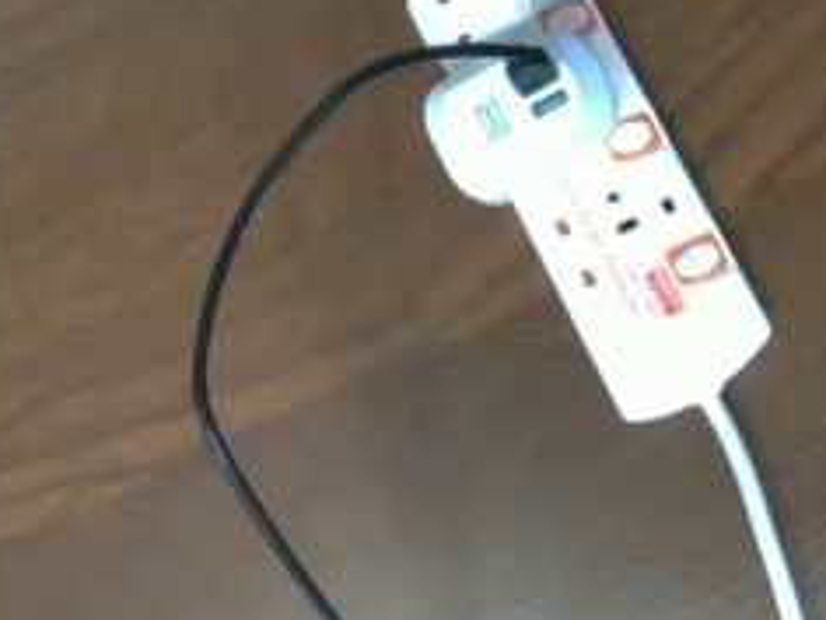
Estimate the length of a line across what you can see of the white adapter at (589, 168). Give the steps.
Physical span ≈ 6.5 cm
Endpoints: (516, 209), (663, 128)
Span in the image = √((663 − 516)² + (209 − 128)²) = 168 px
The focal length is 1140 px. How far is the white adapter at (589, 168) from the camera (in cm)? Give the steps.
Depth = focal length × physical span ÷ span in the image = 1140 × 6.5 ÷ 168 = 44.1 cm
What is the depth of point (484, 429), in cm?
47.5
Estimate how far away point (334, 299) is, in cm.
49.8
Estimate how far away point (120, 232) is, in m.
0.53
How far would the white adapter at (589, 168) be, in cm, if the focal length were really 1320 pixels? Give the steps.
Depth = focal length × physical span ÷ span in the image = 1320 × 6.5 ÷ 168 = 51.1 cm
